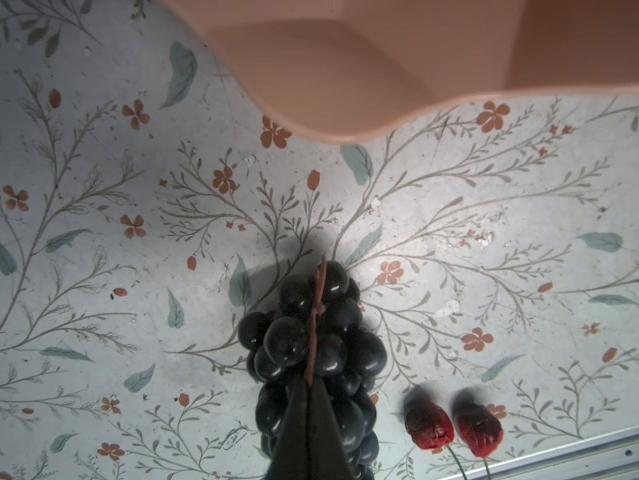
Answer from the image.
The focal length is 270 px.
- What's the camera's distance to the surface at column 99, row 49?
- around 11.8 cm
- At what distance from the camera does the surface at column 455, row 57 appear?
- around 8.7 cm
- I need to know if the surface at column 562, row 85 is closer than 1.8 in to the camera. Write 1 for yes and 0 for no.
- 0
